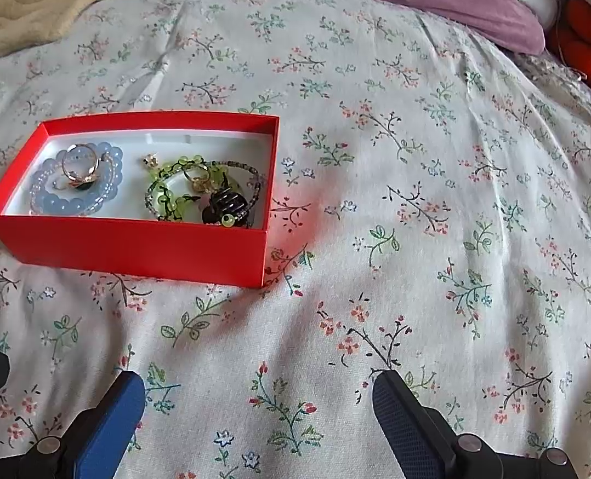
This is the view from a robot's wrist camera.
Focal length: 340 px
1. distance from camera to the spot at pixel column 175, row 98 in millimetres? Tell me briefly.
I'd say 288 mm.
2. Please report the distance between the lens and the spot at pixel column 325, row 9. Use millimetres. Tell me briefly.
The camera is 369 mm from the spot at pixel column 325, row 9.
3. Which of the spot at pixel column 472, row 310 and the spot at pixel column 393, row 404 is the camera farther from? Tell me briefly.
The spot at pixel column 472, row 310 lies farther out.
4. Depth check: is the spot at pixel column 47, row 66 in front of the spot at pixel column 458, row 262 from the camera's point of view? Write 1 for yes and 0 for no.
0
